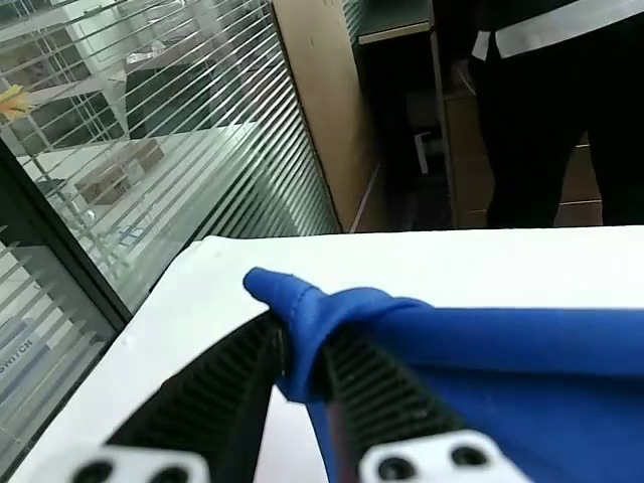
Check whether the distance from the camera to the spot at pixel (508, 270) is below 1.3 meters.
yes
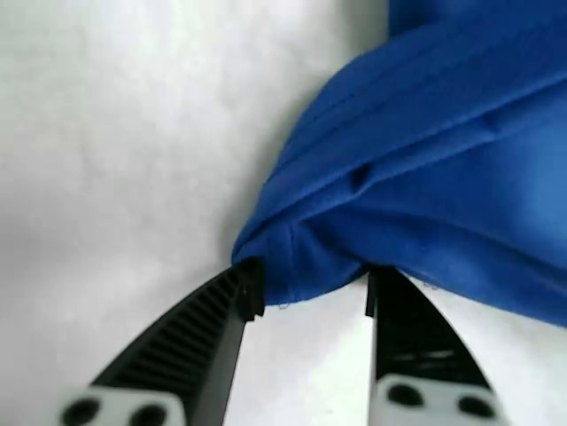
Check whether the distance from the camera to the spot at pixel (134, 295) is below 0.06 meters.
no
